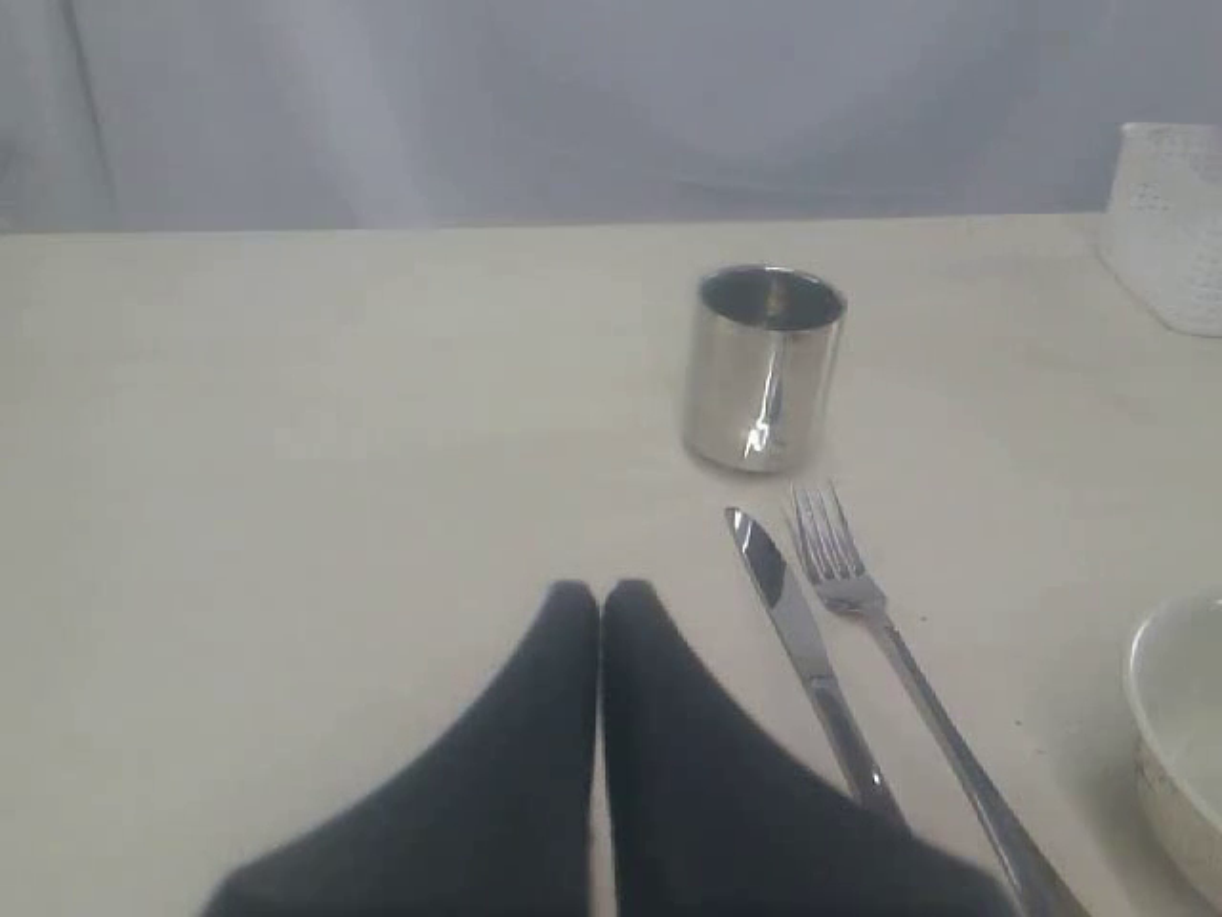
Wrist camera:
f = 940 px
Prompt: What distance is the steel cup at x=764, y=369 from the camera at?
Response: about 41.2 centimeters

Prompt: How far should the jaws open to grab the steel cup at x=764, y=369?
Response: about 6.6 centimeters

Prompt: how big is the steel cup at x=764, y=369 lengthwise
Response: about 10.0 centimeters

